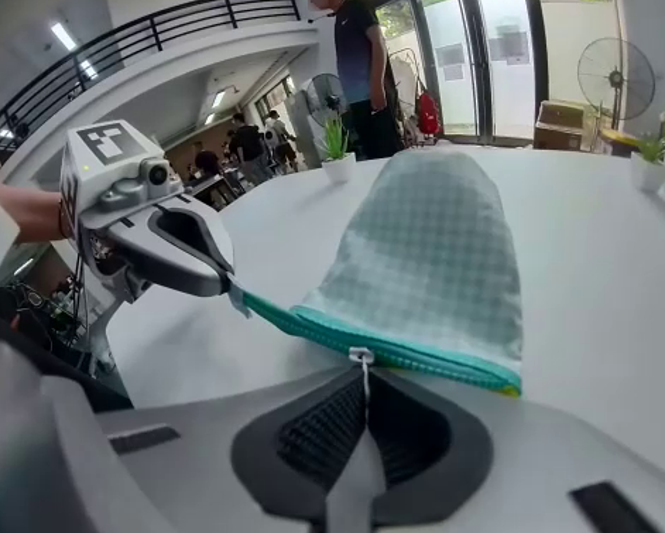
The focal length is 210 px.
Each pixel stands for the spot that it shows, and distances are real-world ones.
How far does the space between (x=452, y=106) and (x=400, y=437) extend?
12.359ft

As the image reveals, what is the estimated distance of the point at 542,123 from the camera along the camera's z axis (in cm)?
124.9

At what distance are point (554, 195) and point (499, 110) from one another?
10.606 ft

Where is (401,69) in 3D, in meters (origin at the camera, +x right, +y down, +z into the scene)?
(0.841, -2.687, 2.151)

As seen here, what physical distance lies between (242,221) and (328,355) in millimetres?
382

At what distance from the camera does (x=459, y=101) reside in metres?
2.232

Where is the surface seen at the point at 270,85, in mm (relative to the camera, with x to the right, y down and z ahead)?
(-1659, -4331, 4208)

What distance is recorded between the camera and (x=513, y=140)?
6.449 ft

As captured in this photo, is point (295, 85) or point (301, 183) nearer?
point (301, 183)

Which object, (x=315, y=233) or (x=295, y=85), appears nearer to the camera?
(x=315, y=233)

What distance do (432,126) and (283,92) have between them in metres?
3.763

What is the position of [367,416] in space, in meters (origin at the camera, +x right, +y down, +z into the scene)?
(0.016, 0.078, 0.096)

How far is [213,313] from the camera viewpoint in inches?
8.76

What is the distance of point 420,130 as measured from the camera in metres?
2.645

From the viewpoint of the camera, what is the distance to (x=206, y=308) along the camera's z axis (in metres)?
0.232

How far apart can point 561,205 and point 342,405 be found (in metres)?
0.296

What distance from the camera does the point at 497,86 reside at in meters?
1.699

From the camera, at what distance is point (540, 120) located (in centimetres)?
130.8

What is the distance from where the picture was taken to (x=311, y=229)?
0.958 ft

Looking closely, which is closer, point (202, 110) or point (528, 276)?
point (528, 276)

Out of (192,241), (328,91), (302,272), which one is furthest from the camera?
(328,91)

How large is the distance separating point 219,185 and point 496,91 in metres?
3.478

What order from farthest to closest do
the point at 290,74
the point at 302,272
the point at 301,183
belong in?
the point at 290,74
the point at 301,183
the point at 302,272
